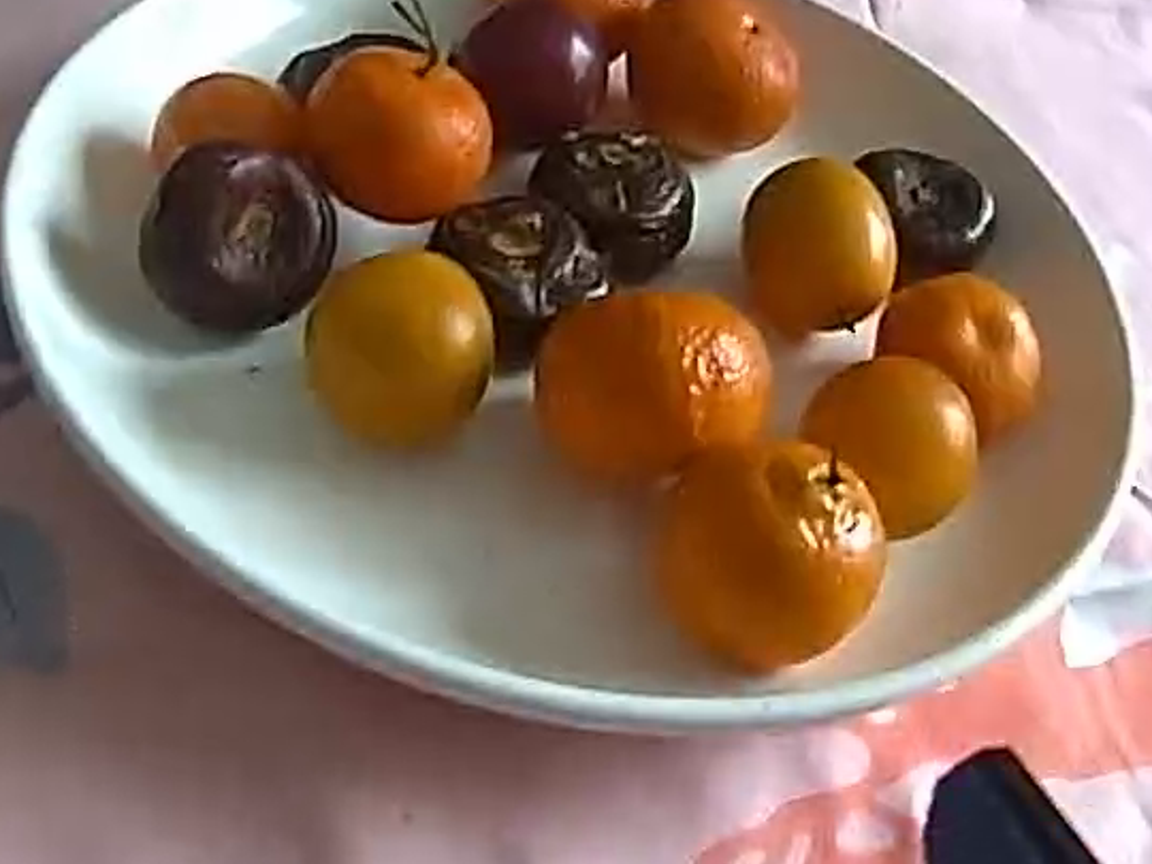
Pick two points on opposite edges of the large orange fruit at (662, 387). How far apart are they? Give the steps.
Physical size ≈ 4.4 cm
Edges: (536, 387), (771, 387)
Size in the image = 771 - 536 = 235 px
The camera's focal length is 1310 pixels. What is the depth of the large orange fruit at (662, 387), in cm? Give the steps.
Depth = focal length * physical size / size in the image = 1310 * 4.4 / 235 = 24.5 cm
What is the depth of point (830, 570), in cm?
21.3
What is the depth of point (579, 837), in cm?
21.3
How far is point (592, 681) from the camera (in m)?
0.223
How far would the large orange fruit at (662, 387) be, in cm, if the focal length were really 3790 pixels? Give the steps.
Depth = focal length * physical size / size in the image = 3790 * 4.4 / 235 = 71.0 cm
